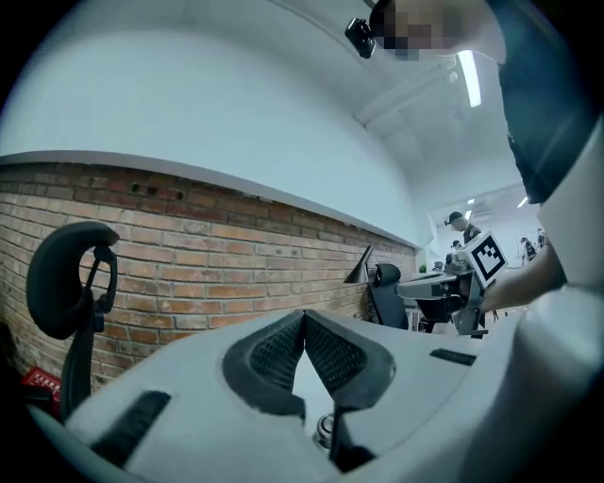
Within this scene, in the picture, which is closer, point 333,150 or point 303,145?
point 303,145

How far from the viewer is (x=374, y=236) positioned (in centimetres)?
124.9

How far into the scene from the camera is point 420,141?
61.03 inches

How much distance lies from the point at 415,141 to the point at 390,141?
0.43m

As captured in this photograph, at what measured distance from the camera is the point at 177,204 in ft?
1.45

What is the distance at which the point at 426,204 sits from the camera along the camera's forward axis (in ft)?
6.54

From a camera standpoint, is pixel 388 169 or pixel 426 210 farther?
pixel 426 210

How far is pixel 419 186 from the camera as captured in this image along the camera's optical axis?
6.856 feet

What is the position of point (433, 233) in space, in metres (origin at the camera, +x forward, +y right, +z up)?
(1.977, 2.312, 0.152)

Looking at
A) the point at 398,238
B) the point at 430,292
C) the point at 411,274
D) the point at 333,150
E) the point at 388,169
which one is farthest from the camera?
the point at 411,274

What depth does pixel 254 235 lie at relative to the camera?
0.61 m

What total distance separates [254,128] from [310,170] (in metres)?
0.34

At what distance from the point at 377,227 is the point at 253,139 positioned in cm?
100.2

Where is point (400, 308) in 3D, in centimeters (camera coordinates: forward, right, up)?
(100.4, 83.4, -56.2)

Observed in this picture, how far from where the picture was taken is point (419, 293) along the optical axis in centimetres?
17.7

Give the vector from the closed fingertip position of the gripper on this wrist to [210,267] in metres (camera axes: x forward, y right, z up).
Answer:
(0.377, -0.359, -0.044)

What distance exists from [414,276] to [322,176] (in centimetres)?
188.8

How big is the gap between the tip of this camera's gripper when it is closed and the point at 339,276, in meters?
0.82

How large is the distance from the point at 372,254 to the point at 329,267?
560mm

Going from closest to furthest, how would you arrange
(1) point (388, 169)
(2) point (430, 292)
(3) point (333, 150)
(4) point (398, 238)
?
(2) point (430, 292) < (3) point (333, 150) < (4) point (398, 238) < (1) point (388, 169)

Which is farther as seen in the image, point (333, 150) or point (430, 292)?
point (333, 150)

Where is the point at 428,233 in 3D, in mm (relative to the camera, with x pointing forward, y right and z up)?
(1979, 2188, 150)

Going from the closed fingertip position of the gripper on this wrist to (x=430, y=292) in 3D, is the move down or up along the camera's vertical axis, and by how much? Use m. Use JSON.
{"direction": "down", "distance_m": 0.024}

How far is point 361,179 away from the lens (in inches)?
39.80

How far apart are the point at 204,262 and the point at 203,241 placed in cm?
8.4

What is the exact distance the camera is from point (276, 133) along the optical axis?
0.59m

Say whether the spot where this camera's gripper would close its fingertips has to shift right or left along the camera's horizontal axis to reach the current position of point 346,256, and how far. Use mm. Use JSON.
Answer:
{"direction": "right", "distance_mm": 300}
